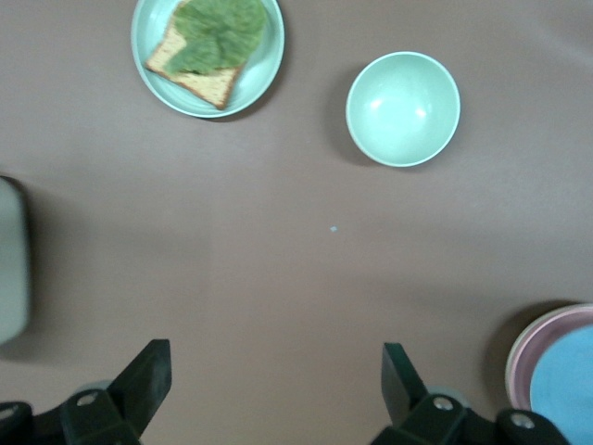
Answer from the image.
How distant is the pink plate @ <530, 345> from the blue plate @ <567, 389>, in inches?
about 3.0 inches
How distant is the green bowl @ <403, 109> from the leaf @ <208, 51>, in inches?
about 10.3 inches
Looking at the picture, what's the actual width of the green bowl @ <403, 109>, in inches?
about 5.4 inches
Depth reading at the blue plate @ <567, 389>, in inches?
about 18.8 inches
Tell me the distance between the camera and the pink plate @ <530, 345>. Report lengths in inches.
about 18.9 inches
